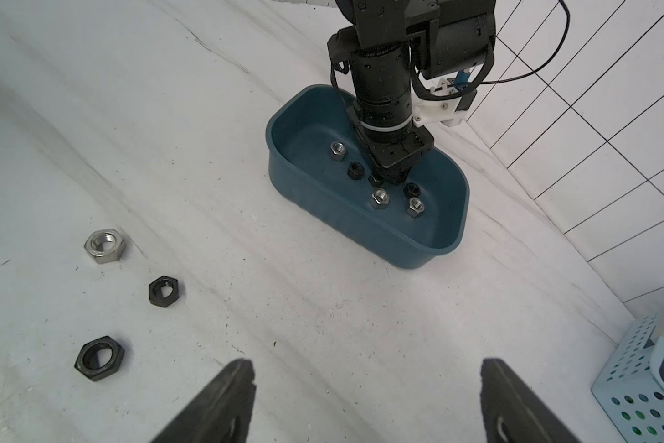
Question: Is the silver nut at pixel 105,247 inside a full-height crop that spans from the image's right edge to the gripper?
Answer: no

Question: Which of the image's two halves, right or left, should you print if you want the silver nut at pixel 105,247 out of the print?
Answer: right

